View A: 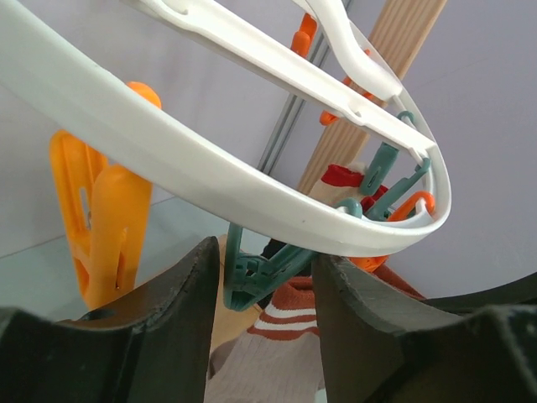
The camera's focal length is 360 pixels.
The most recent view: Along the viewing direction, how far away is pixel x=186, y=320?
8.4 centimeters
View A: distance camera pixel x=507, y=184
59.9 centimeters
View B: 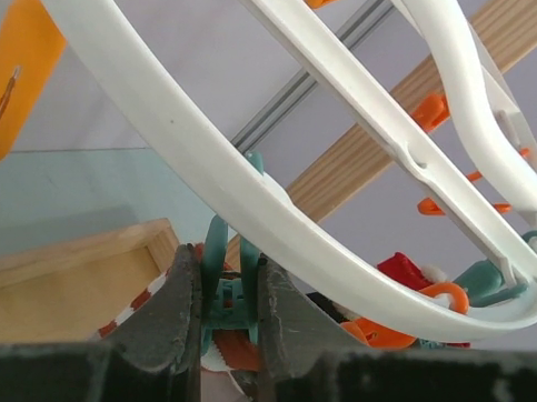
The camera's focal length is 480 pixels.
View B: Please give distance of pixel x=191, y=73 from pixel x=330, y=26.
23.0 centimeters
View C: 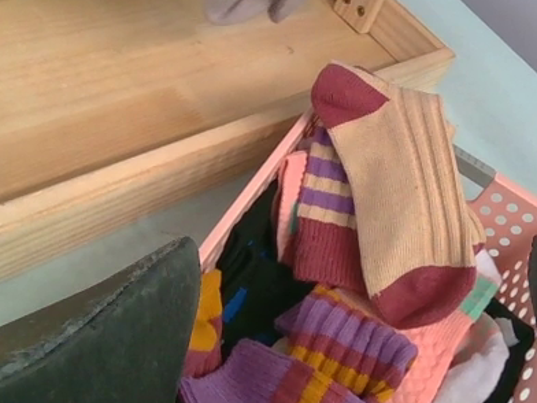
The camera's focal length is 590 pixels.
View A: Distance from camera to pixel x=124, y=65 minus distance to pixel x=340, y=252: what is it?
33.6 centimeters
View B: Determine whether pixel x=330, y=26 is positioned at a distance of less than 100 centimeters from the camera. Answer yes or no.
yes
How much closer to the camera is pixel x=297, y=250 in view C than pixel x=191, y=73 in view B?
26.9 centimeters
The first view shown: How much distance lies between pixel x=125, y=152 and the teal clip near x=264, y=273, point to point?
7.6 centimeters
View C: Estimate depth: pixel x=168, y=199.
41.3 centimeters
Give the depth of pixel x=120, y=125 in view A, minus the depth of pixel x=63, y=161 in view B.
-56.1 centimeters
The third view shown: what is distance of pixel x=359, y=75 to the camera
39.1 centimeters
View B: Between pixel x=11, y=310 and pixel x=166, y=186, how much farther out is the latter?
26.5 centimeters
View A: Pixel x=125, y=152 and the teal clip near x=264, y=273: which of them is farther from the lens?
the teal clip near x=264, y=273
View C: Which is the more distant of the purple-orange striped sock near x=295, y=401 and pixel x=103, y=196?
pixel x=103, y=196
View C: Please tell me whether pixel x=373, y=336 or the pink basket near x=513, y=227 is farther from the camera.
the pink basket near x=513, y=227
